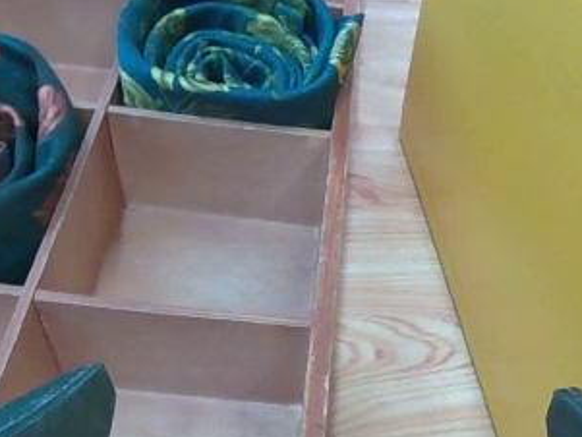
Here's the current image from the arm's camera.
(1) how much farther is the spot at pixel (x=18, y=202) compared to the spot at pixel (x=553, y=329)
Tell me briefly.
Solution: It's 34 millimetres deeper.
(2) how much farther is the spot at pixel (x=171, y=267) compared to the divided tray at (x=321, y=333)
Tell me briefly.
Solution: It's 72 millimetres deeper.
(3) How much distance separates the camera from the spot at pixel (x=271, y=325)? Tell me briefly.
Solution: Maybe 222 millimetres.
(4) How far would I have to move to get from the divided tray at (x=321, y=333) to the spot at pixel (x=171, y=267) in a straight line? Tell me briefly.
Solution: They're about 91 millimetres apart.
